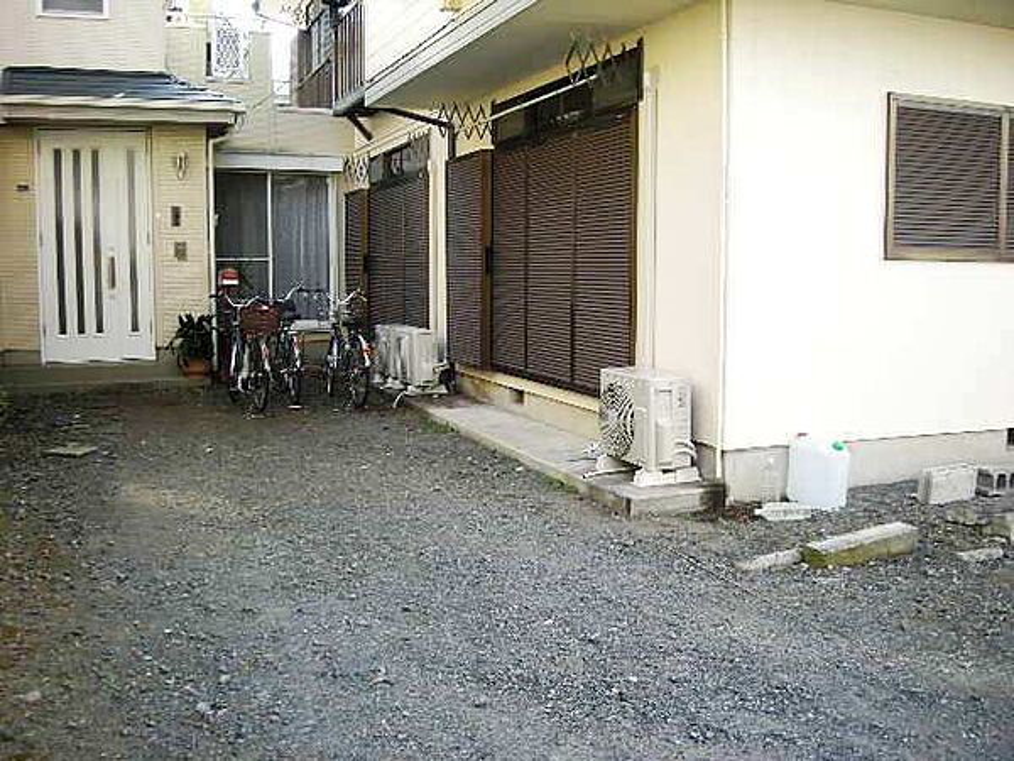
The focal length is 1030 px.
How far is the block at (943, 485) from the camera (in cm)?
596.0
